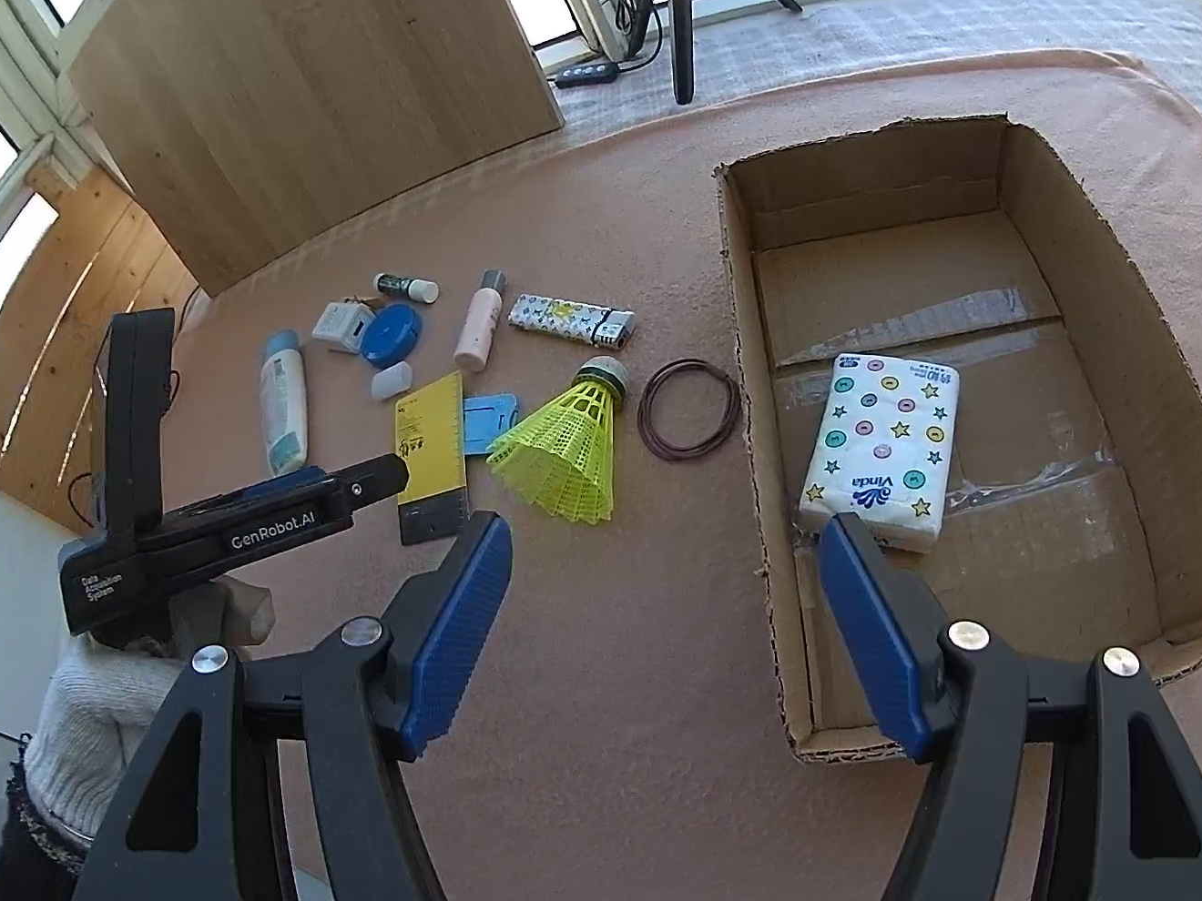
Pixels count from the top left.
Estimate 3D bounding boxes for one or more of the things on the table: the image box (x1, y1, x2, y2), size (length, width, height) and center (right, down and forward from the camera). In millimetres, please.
1. yellow shuttlecock: [487, 356, 628, 524], [77, 53, 53], [-6, -5, 255] mm

